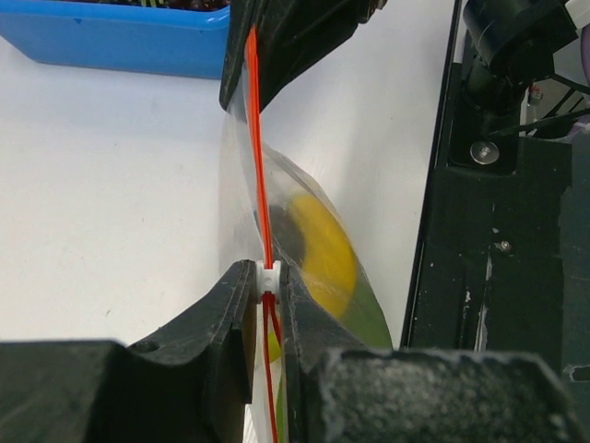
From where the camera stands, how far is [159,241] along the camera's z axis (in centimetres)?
44.7

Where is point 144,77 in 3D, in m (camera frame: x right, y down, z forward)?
(-0.204, -0.195, 0.535)

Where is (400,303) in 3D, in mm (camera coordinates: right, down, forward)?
(105, 82, 403)

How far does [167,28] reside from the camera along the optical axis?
0.421 metres

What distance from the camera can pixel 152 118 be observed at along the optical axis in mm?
509

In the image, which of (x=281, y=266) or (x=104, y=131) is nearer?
(x=281, y=266)

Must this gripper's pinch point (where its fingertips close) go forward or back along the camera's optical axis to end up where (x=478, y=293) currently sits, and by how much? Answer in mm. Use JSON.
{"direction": "forward", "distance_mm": 248}

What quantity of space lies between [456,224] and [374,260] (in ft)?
0.311

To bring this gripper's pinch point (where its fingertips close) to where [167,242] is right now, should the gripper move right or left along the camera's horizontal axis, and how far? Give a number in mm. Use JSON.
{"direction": "left", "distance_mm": 134}

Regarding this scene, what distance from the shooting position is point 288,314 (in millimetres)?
97

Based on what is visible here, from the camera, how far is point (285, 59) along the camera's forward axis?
0.190 m

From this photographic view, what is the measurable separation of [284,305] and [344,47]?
49.2cm

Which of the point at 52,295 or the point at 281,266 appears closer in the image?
the point at 281,266

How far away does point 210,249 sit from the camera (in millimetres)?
439

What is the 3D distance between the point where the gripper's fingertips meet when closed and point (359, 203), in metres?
0.308

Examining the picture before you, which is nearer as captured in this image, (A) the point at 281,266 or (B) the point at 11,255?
(A) the point at 281,266

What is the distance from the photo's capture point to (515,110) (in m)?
0.460

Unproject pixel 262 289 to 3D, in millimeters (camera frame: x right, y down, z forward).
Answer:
(-12, 24, 142)

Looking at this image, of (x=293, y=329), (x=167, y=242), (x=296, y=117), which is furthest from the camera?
(x=296, y=117)

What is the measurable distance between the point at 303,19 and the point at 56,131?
0.463 m

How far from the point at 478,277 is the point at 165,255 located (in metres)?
0.330

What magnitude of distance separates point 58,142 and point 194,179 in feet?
0.657

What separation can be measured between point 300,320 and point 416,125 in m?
0.429

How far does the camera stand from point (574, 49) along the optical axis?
1.606 ft

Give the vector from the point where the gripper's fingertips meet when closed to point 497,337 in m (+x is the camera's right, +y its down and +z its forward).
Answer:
(0.201, 0.091, 0.231)

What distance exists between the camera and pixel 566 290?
0.391m

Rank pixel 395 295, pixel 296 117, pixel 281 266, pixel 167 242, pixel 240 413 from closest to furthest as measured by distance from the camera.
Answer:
pixel 240 413 → pixel 281 266 → pixel 395 295 → pixel 167 242 → pixel 296 117
